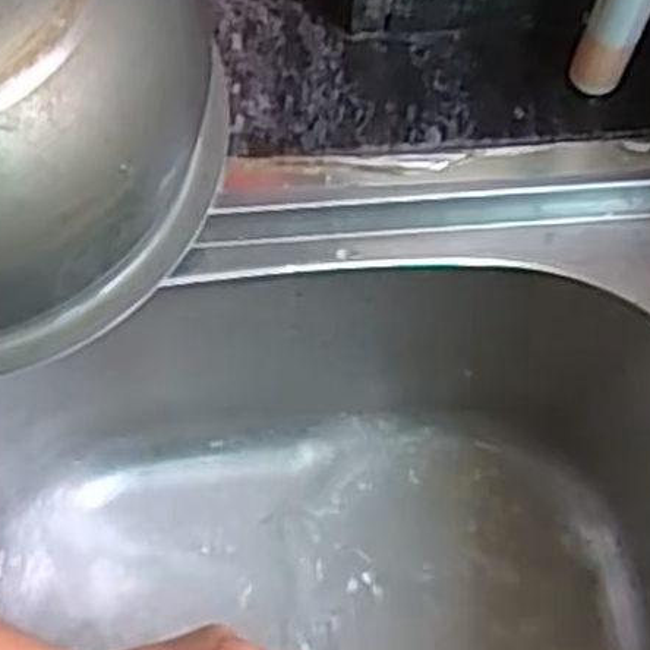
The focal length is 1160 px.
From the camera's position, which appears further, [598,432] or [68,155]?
[598,432]

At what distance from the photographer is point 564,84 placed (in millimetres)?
494

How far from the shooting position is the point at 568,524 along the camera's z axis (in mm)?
596

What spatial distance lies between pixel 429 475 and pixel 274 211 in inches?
7.90

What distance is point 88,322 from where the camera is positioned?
1.417 ft

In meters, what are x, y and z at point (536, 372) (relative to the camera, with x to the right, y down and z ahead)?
(0.098, 0.023, 0.555)

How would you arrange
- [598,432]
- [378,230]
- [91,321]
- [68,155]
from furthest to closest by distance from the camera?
1. [598,432]
2. [378,230]
3. [91,321]
4. [68,155]

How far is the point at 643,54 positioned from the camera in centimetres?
48.4

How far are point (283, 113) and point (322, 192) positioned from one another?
4.1 cm

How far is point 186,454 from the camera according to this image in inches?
23.71

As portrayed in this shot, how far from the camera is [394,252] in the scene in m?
0.483

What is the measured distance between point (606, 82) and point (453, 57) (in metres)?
0.063

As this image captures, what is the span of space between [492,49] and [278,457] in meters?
0.235

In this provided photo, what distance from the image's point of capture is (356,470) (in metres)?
0.610

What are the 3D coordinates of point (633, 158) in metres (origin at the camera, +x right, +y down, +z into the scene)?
(0.123, -0.067, 0.483)

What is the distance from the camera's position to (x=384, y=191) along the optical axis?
18.55 inches

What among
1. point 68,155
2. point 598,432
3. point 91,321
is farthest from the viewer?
point 598,432

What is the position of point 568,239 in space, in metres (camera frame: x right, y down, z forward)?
(0.098, -0.034, 0.482)

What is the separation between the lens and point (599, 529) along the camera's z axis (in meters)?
0.593

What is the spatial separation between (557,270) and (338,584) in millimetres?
214

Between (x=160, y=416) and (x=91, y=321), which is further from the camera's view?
(x=160, y=416)

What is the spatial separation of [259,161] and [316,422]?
0.181m

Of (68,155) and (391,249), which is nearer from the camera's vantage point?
(68,155)
